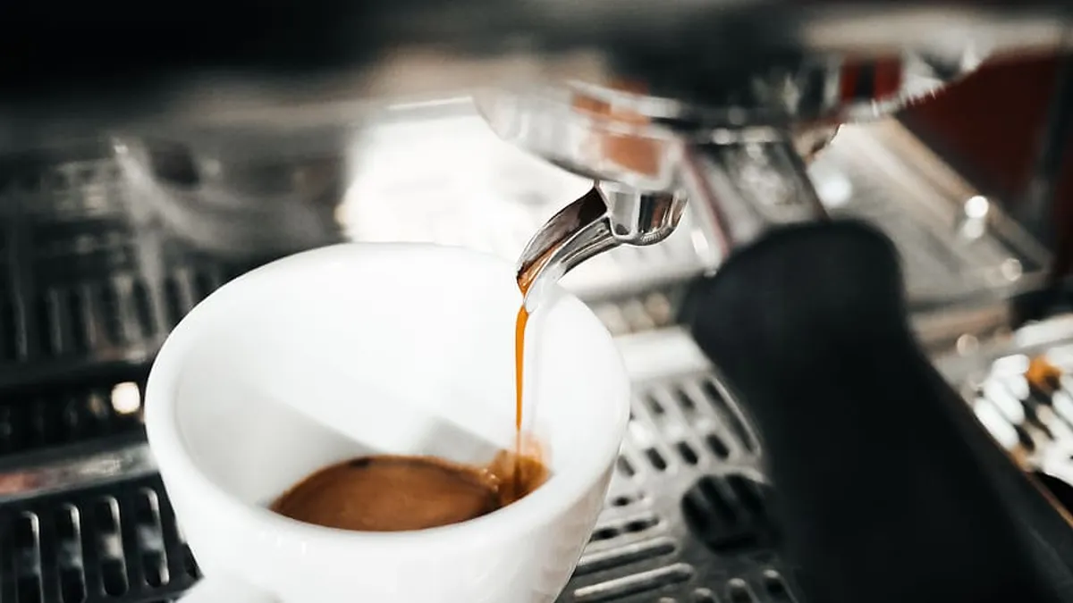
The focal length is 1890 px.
The range from the camera to the cup rim is 286 mm.
Relative to the camera, the surface at 815,474 is deeper than the surface at 240,12 by 99 mm.
Out of the white ceramic cup and the surface at 1035,246, closest to the camera is the white ceramic cup.
In this image, the depth of the portafilter spout is roughly 313 mm.
The surface at 927,214 lies at roughly 430 mm from the camera.
The 3D distance between the cup rim near 321,534 and the white ceramic cup near 381,394 comes to 69 mm.
